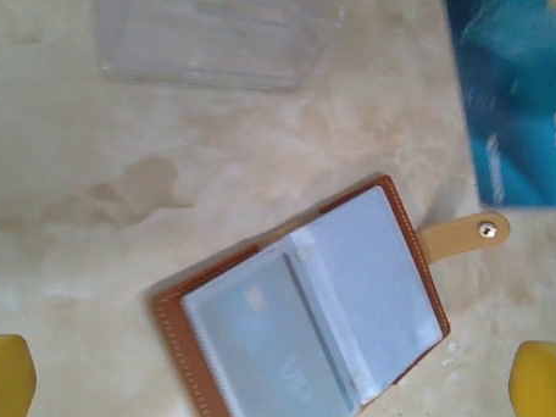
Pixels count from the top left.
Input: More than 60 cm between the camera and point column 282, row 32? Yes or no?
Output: no
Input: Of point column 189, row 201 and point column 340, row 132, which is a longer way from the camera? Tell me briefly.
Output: point column 340, row 132
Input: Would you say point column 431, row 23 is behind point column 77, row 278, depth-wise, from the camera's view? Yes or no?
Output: yes
